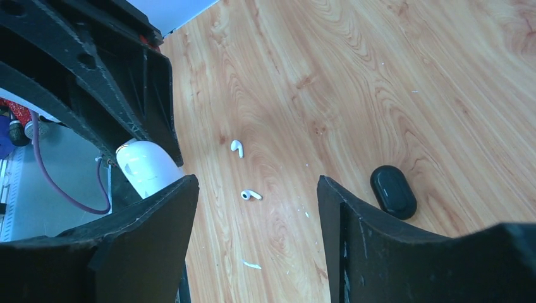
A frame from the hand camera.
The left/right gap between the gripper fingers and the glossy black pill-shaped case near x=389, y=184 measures 5.9 inches to the right.
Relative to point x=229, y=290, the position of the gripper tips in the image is higher.
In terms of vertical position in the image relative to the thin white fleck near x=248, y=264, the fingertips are further up.
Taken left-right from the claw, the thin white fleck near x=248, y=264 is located 0.7 inches to the left.
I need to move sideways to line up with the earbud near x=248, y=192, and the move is 0.8 inches to the left.
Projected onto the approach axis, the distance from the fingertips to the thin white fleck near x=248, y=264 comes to 1.5 inches.
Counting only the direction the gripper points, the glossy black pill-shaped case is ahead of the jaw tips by 3.5 inches.
